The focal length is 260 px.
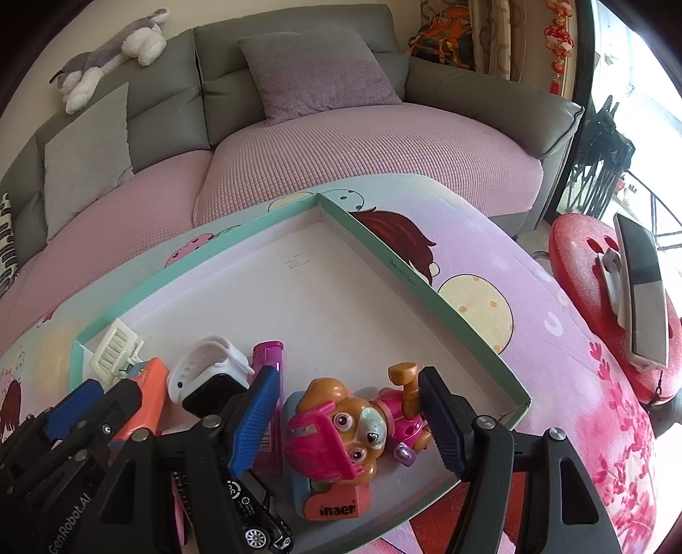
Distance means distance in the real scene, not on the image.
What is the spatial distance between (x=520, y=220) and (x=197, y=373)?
79.7 centimetres

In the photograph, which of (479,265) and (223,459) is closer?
(223,459)

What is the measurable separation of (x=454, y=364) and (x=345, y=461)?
3.92 inches

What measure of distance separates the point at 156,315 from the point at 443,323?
0.775 feet

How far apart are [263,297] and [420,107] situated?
76.0cm

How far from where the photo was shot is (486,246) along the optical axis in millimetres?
211

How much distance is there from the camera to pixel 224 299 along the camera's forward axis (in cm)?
19.7

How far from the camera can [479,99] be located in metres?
0.53

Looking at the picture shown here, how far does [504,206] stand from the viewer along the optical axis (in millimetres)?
504

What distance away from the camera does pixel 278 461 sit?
11.6 centimetres

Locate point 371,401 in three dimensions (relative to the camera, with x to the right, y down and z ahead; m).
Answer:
(0.011, 0.043, 0.107)

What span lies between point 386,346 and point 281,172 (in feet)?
1.06

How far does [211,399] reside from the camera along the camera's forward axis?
4.91 inches

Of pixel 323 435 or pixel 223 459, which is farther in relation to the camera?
pixel 323 435

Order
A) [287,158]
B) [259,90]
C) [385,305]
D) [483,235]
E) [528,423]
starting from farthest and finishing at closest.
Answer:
1. [259,90]
2. [287,158]
3. [483,235]
4. [385,305]
5. [528,423]

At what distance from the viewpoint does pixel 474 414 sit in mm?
78

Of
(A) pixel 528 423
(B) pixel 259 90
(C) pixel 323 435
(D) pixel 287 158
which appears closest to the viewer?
(C) pixel 323 435

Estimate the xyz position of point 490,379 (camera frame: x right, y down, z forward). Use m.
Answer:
(0.084, 0.046, 0.131)

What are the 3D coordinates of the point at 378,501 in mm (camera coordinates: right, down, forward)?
(17, 106, 108)

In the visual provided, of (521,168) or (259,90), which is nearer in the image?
(521,168)

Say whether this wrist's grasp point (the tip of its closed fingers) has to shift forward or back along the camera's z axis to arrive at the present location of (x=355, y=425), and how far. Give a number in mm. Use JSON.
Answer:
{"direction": "back", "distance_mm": 40}

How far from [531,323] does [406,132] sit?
0.44 m

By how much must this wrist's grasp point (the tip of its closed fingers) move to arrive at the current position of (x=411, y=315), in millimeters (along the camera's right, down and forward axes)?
(44, -26, 45)

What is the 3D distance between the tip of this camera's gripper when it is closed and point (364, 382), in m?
0.03

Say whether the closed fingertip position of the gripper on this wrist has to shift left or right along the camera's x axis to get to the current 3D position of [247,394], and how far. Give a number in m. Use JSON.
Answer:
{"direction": "left", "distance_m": 0.039}

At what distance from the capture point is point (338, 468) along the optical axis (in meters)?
0.08

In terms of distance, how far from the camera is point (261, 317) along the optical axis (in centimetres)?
18.5
